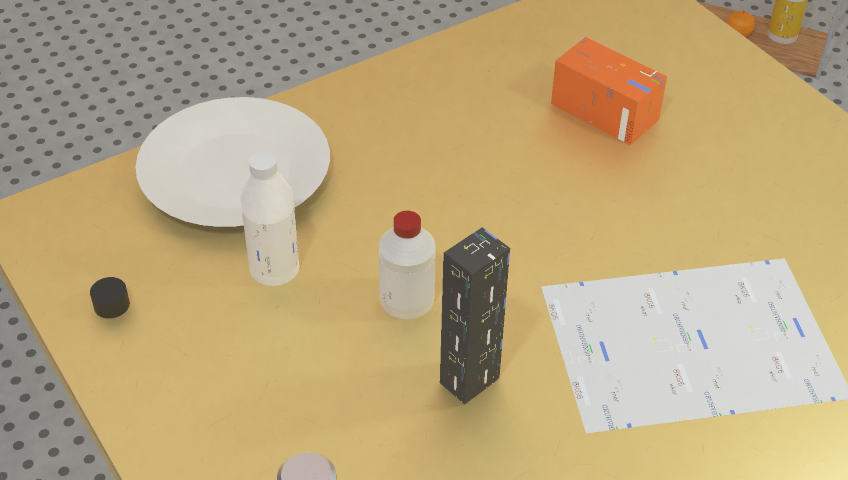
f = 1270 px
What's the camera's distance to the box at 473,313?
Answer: 4.1 feet
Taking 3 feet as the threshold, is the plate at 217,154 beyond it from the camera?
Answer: Yes
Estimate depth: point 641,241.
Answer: 5.0 feet
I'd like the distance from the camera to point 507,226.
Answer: 5.1 feet
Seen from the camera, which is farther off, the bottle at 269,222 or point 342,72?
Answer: Point 342,72
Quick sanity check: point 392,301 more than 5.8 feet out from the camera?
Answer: No
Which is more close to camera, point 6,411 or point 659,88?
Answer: Point 659,88
